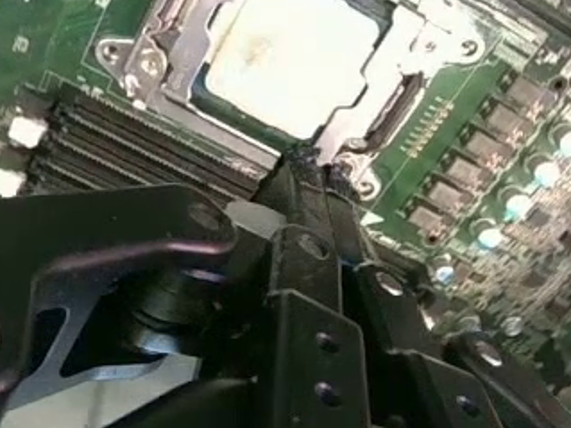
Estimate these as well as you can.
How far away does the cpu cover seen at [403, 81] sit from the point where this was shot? 22.2 cm.
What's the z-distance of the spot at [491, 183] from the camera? 24.3 cm.
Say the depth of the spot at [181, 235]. 10.3 cm.
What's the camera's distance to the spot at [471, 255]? 25.7 cm.
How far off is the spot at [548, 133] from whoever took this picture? 23.3 cm.
